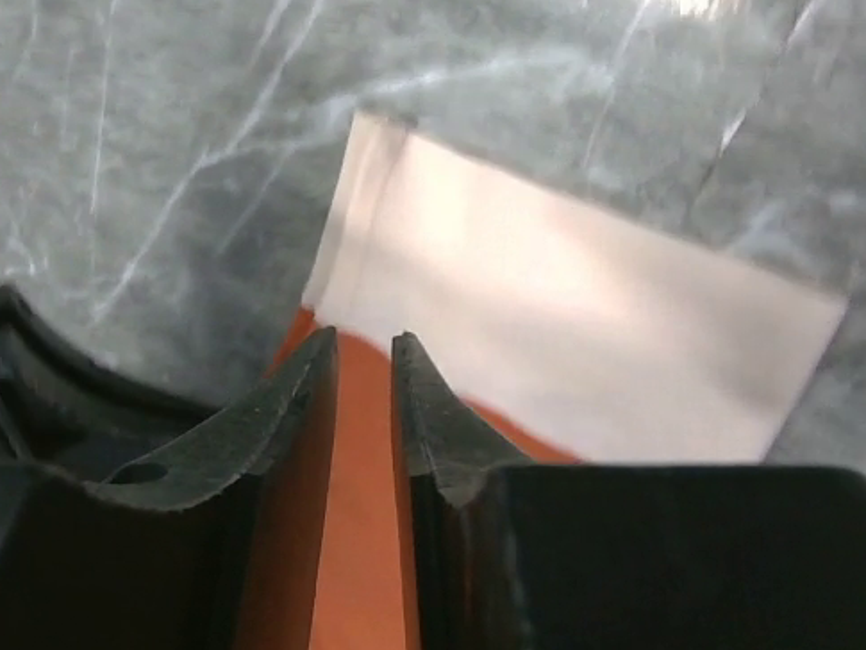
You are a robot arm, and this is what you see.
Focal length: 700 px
The distance from the fingertips to the orange fabric at <363, 638> is 19 centimeters.
